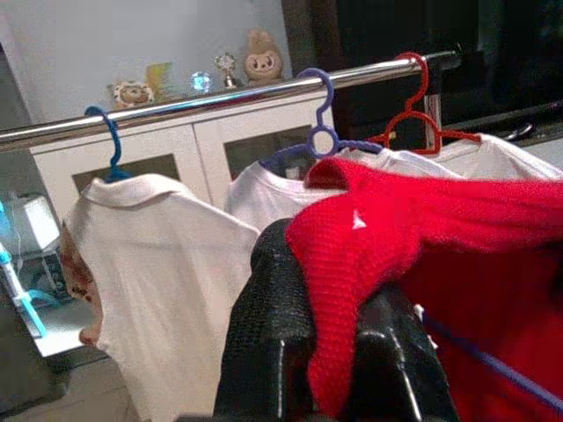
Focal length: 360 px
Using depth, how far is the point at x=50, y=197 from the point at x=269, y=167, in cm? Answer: around 58 centimetres
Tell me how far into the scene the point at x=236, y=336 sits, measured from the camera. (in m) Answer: around 0.06 metres
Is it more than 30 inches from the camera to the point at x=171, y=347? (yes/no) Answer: no
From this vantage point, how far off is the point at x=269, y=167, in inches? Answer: around 18 inches
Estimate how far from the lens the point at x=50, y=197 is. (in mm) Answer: around 782 millimetres
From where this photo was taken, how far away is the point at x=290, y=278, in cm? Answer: around 6 centimetres
